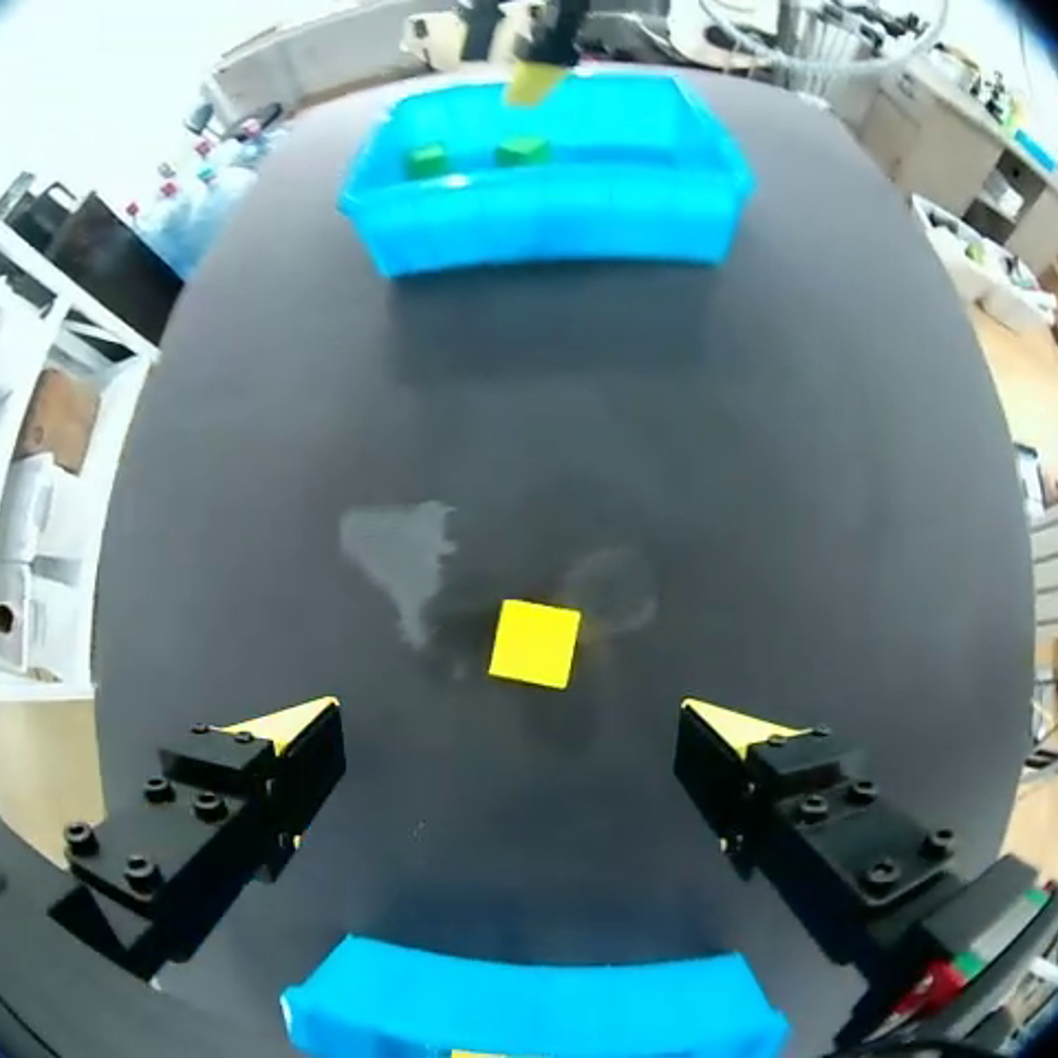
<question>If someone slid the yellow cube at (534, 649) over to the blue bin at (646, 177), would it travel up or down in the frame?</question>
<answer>up</answer>
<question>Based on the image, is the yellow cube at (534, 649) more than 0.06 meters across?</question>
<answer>no</answer>
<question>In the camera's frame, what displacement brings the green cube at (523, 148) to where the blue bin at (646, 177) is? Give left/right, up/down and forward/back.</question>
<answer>right 0.059 meters, down 0.085 meters, back 0.061 meters</answer>
